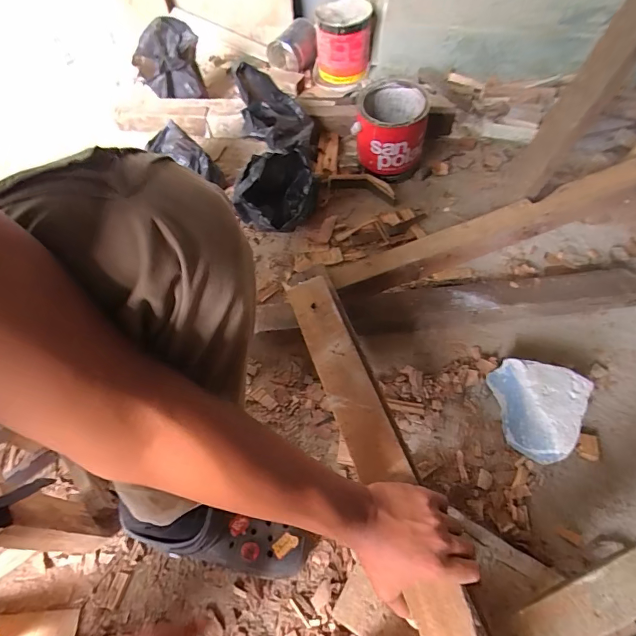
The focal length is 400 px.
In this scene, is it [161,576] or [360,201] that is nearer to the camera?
[161,576]

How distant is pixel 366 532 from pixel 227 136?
990 millimetres

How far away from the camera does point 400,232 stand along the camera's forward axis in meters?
0.822

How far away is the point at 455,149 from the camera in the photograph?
3.207 feet

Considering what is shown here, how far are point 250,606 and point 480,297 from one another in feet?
1.901

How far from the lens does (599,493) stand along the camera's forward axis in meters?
0.564

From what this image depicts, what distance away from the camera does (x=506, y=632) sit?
40.0 centimetres

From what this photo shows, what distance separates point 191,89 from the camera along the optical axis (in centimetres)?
102.8

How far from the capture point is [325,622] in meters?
0.491

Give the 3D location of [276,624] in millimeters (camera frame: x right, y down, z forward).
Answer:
(-53, 386, 499)

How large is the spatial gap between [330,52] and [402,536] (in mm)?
1246

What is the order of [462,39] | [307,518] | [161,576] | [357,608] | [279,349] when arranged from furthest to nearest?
[462,39], [279,349], [161,576], [357,608], [307,518]

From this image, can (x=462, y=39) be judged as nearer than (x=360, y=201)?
No

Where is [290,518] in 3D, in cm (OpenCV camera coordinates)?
(-2.3, 16.6, 32.8)

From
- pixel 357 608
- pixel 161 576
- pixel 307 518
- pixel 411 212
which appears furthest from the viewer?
pixel 411 212

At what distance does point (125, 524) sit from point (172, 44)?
1053 mm

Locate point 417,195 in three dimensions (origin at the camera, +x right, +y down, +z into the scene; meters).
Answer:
(0.227, -0.278, 0.899)

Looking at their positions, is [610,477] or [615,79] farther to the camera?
[610,477]

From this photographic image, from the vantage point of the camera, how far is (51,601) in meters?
0.517

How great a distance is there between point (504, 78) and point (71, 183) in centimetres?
126.0

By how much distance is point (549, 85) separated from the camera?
1.036 meters

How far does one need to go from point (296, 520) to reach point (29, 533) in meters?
0.295

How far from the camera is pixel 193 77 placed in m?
1.012
